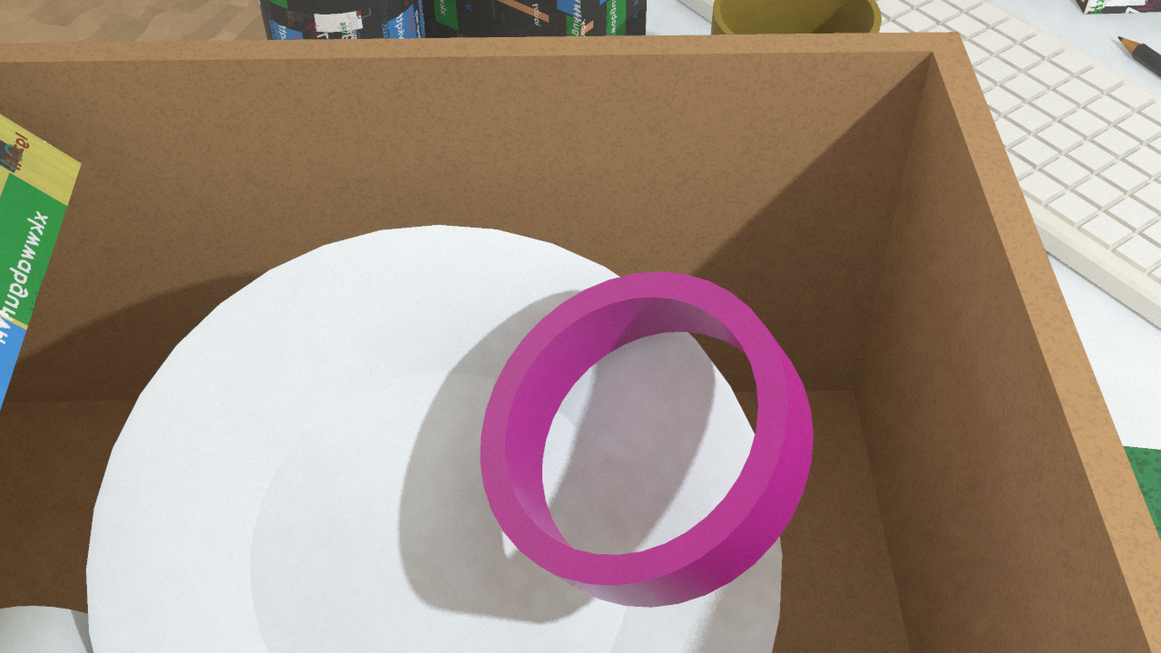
**Question:** depth check: the surface at 728,472 vs the surface at 254,12, which is farther
**Answer:** The surface at 254,12

**Question:** Is the surface at 808,584 nearer than 300 millimeters to the camera or not? Answer yes or no.
**Answer:** No

**Question:** Of the surface at 507,2 and the surface at 414,114, which is a longer way from the camera?
**Answer:** The surface at 507,2

**Question:** How far away from the viewer does the surface at 200,339 sit (mm)? No need to be exact.
**Answer:** 382 millimeters

**Question:** Please tell me the depth of the surface at 368,123 as seen from the camera. (Unit: mm) No need to be exact.
**Answer:** 422 millimeters

**Question:** From the surface at 414,114, how far is the surface at 254,12 (mm)? No need to be exact.
**Answer:** 1530 millimeters

